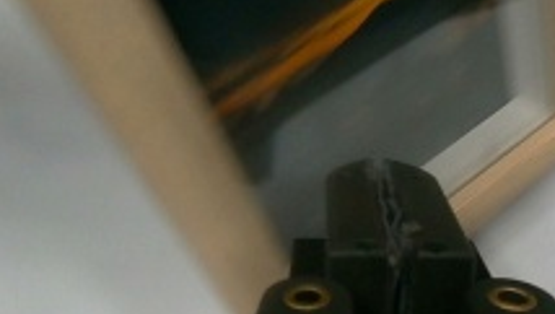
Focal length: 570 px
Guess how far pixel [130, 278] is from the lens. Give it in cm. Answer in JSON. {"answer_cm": 17}
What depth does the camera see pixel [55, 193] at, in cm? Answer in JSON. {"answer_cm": 19}
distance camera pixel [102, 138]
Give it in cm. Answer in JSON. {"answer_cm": 20}
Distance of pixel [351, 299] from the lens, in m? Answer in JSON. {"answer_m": 0.07}
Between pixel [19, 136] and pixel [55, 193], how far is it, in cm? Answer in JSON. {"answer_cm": 3}
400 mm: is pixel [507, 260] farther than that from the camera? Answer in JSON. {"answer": false}
